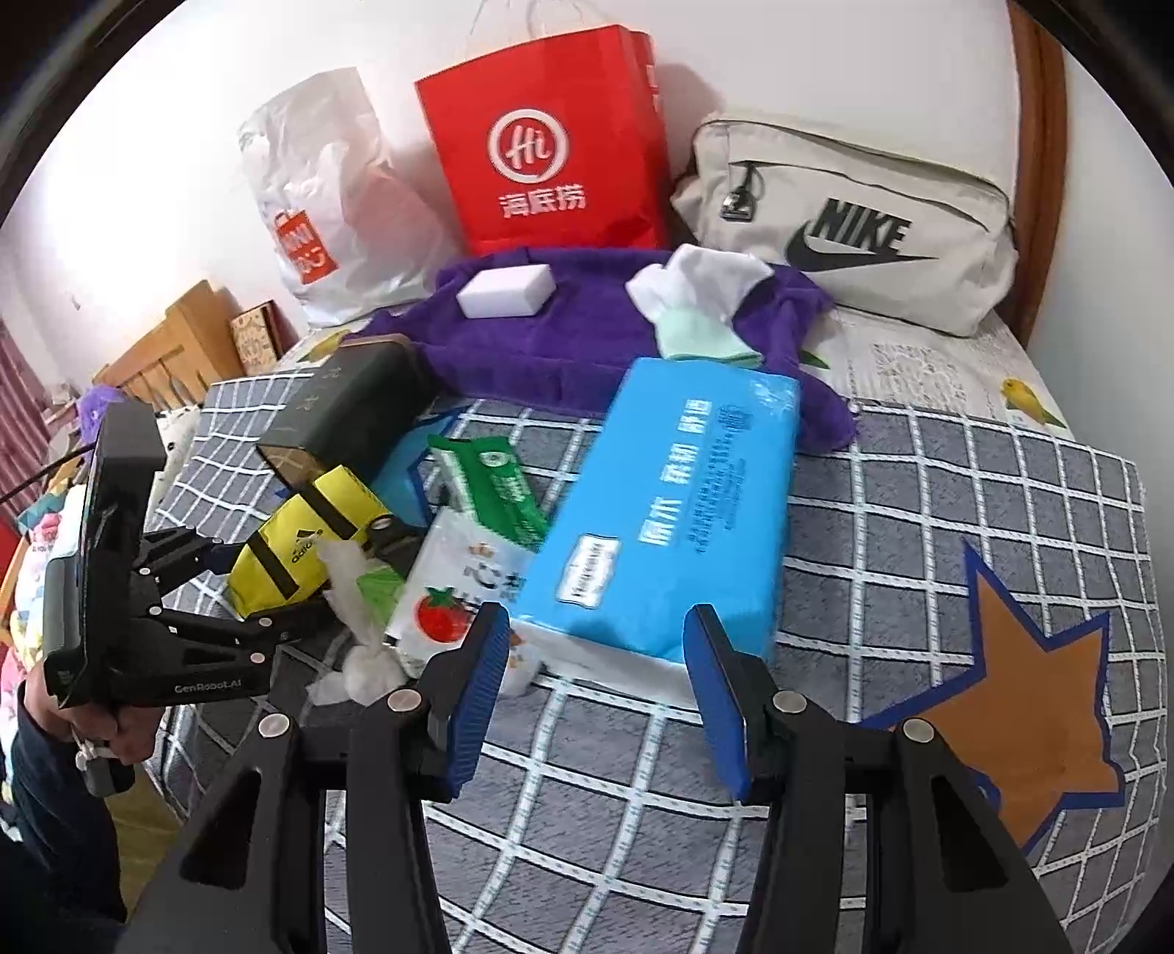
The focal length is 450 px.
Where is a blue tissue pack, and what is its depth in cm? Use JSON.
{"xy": [670, 518], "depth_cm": 16.0}
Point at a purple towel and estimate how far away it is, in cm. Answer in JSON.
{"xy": [536, 365], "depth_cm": 27.8}
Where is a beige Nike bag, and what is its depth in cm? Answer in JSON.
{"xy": [907, 236], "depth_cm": 27.5}
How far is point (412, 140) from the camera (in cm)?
43.4
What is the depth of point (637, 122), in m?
0.310
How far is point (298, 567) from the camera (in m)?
0.208
